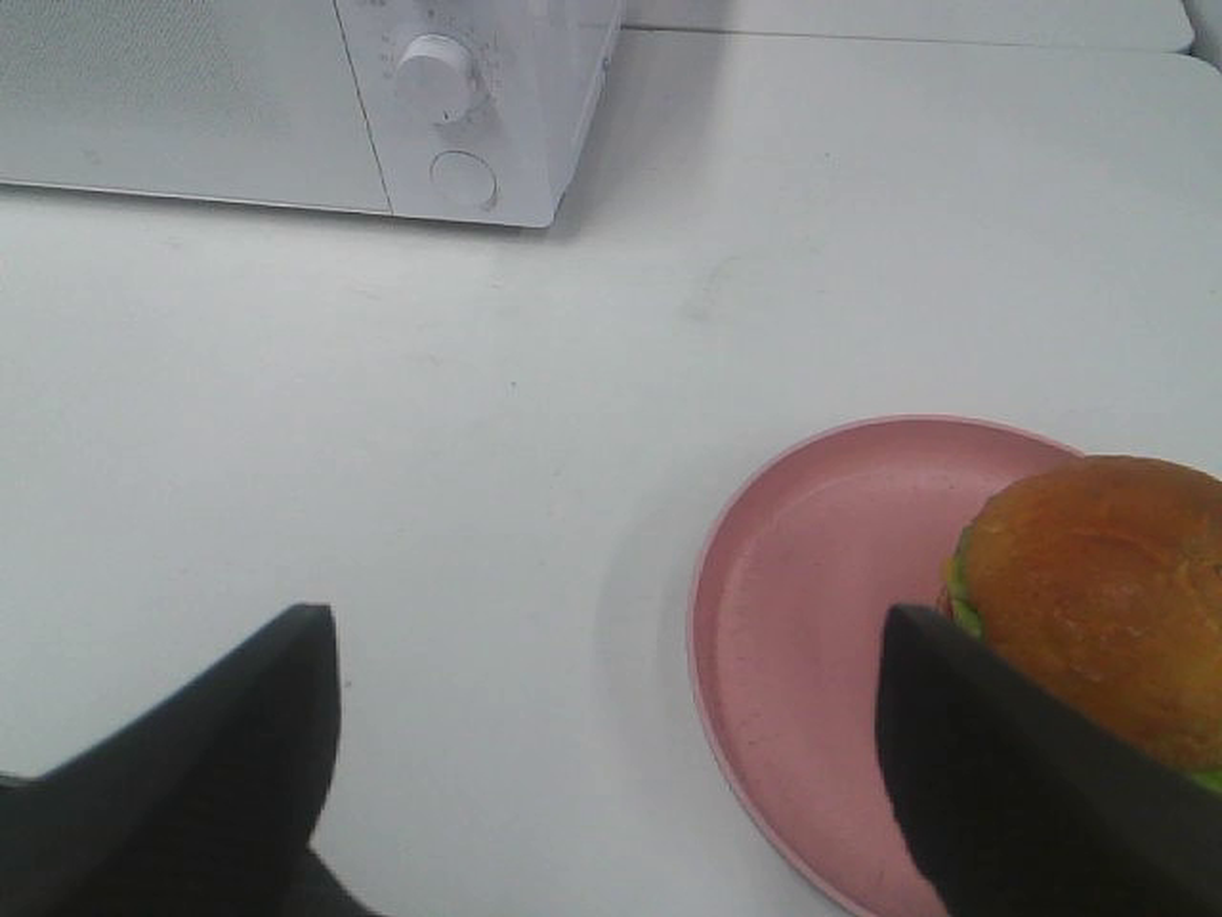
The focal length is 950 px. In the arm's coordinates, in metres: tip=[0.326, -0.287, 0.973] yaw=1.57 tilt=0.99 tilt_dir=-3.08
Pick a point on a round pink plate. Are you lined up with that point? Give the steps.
Round pink plate: pixel (823, 612)
Going straight down, the gripper lands: below the picture
Gap right in the picture ≈ 0.067 m
Gap up in the picture ≈ 0.116 m
Picture right, in the arm's axes = (cos(yaw), sin(yaw)) = (cos(1.57), sin(1.57)) = (0.001, 1.000)
Picture up, in the arm's axes = (-sin(yaw), cos(yaw)) = (-1.000, 0.001)
Move = gap right * picture right + gap up * picture up = 0.067 * (0.001, 1.000) + 0.116 * (-1.000, 0.001) = (-0.116, 0.067) m
Goal = tip + move = (0.326, -0.287) + (-0.116, 0.067) = (0.210, -0.220) m
Length of the move = sqrt((-0.116)^2 + 0.067^2) = 0.134 m
Lined up (within 0.02 m)? 0.134 >= 0.02, so no
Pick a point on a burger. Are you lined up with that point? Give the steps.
Burger: pixel (1108, 595)
Going straight down, the gripper lands: below the picture
Gap right in the picture ≈ 0.130 m
Gap up in the picture ≈ 0.073 m
Picture right, in the arm's axes = (cos(yaw), sin(yaw)) = (cos(1.57), sin(1.57)) = (0.001, 1.000)
Picture up, in the arm's axes = (-sin(yaw), cos(yaw)) = (-1.000, 0.001)
Move = gap right * picture right + gap up * picture up = 0.130 * (0.001, 1.000) + 0.073 * (-1.000, 0.001) = (-0.073, 0.130) m
Goal = tip + move = (0.326, -0.287) + (-0.073, 0.130) = (0.253, -0.157) m
Length of the move = sqrt((-0.073)^2 + 0.130^2) = 0.149 m
Lined up (within 0.02 m)? 0.149 >= 0.02, so no
